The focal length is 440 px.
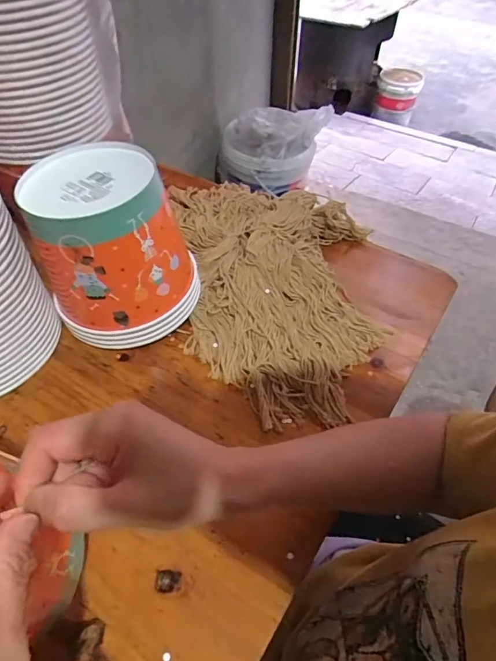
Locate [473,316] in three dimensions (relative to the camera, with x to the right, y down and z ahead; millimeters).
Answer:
(752, -47, 1468)

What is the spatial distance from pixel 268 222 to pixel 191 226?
11.8 cm

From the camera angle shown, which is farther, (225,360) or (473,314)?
(473,314)

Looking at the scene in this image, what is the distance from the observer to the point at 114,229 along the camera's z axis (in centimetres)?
38.9

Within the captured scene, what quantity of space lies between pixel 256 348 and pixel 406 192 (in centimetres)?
195.2

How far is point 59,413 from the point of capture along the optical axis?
441mm

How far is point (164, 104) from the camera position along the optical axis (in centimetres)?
136.8

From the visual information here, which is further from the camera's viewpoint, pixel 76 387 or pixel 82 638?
pixel 76 387

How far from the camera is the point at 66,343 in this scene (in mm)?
490

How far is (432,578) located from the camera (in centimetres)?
25.8

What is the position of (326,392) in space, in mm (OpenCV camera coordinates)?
(78, 61, 438)

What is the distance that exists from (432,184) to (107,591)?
238.5 cm

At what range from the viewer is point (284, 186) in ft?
4.85

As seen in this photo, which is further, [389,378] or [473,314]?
[473,314]

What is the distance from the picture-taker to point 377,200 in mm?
1944

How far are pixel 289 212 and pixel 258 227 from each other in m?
0.05

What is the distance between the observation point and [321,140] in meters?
2.49

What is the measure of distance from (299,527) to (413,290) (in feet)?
1.08

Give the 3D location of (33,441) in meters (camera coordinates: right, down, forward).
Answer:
(-0.110, 0.057, 0.227)

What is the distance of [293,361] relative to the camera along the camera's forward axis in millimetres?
458

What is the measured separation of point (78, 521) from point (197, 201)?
510 millimetres

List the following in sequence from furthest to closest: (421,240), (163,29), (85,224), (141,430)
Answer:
1. (421,240)
2. (163,29)
3. (85,224)
4. (141,430)

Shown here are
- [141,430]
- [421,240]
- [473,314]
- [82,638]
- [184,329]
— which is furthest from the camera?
[421,240]
